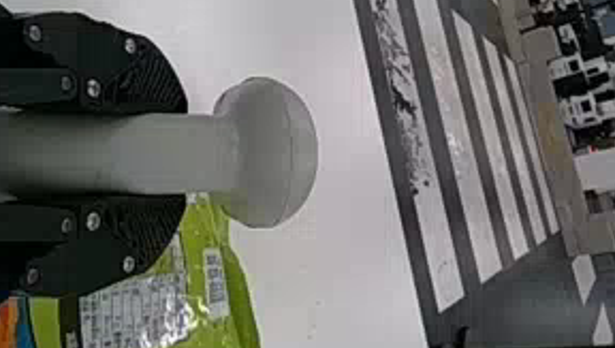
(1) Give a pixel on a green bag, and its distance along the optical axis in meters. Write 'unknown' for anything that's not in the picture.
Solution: (139, 325), 0.24 m
